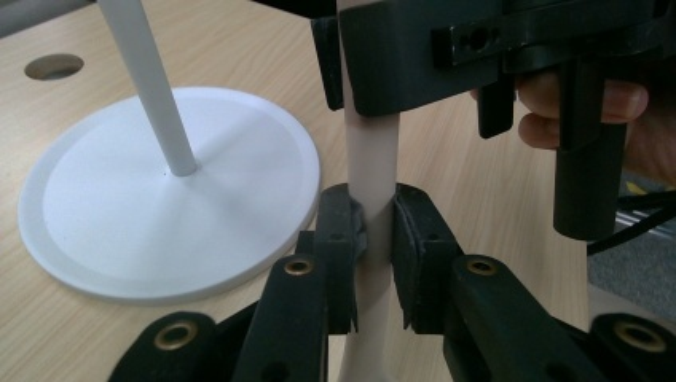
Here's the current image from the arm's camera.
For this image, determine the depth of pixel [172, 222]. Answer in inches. Somewhere near 9.0 in.
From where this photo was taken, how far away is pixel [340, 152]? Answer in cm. 30.3 cm.
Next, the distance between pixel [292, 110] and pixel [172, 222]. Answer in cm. Looks like 15.6 cm.
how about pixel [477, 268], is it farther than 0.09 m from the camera No.
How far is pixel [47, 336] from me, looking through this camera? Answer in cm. Roughly 18.7 cm from the viewpoint.
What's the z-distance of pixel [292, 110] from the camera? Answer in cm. About 33.0 cm from the camera.
